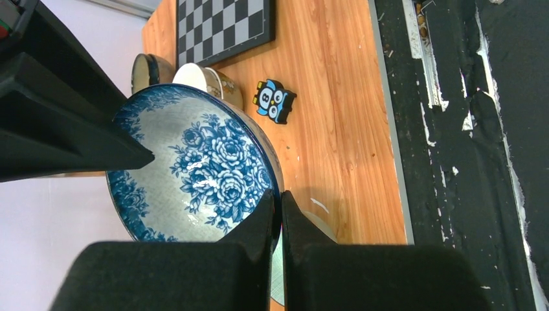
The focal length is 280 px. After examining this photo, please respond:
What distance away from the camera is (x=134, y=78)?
26.12 inches

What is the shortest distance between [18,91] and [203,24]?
494mm

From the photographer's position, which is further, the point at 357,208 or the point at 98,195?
the point at 98,195

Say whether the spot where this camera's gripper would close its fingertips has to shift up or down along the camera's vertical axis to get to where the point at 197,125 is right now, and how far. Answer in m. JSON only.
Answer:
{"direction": "up", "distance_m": 0.039}

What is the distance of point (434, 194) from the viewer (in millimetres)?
273

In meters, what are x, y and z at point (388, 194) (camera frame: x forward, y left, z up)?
(0.306, -0.120, -0.040)

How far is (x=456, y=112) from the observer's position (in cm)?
25.6

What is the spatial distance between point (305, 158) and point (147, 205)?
0.784 ft

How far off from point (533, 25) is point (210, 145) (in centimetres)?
26.1

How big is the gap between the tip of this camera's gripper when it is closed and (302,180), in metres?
0.249

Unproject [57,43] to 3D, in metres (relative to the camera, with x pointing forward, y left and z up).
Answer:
(0.143, 0.115, 0.059)

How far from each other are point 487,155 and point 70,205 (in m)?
0.810

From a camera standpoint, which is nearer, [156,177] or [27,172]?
[27,172]

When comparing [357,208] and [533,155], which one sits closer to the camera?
[533,155]

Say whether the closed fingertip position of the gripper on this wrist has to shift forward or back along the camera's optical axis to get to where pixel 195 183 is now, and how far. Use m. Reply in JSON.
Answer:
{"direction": "forward", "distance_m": 0.047}

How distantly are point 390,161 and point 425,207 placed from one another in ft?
0.189

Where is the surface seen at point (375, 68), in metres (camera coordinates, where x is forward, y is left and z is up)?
(0.312, -0.108, 0.101)

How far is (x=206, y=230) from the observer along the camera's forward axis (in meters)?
0.195

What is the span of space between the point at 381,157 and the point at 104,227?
706 mm

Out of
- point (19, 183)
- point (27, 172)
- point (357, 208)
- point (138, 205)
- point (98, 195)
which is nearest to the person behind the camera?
point (27, 172)

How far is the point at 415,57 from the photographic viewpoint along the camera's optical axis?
0.281 m

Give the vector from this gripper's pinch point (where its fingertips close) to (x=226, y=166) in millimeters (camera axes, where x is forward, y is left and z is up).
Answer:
(37, 34, 13)

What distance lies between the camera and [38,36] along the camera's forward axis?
0.138 metres

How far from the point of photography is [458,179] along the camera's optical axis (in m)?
0.257

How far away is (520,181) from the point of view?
8.78 inches

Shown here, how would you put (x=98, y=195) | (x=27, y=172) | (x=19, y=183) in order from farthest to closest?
(x=98, y=195)
(x=19, y=183)
(x=27, y=172)

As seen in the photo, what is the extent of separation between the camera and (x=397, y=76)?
30.0cm
